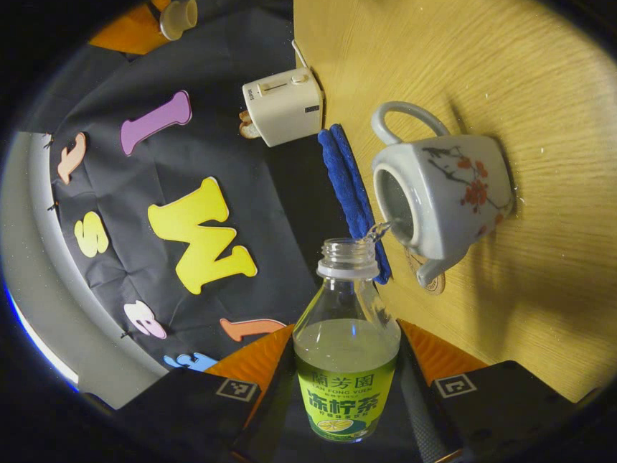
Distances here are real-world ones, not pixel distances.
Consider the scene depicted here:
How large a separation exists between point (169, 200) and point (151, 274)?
325 mm

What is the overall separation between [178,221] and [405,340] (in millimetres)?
713

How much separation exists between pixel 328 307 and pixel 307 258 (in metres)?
0.539

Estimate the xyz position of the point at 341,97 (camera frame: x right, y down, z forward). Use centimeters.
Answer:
(4.2, -22.7, 28.7)

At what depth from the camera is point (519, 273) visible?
0.296 feet

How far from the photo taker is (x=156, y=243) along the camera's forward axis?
66.0cm

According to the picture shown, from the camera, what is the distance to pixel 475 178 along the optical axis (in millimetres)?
75

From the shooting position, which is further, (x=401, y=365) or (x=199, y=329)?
(x=199, y=329)

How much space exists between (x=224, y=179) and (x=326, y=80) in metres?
0.419

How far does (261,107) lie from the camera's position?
0.367 meters

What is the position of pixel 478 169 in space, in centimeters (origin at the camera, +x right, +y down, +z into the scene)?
(7.1, -3.1, 7.4)

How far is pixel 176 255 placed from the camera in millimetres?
665

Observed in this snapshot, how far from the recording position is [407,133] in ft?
0.554

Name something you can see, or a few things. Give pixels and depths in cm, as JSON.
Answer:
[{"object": "glazed floral teapot", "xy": [443, 190], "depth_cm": 7.5}]

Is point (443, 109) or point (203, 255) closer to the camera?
point (443, 109)

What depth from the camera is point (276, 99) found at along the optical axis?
36.2cm

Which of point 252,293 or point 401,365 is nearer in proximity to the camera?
point 401,365

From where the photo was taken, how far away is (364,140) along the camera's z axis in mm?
274
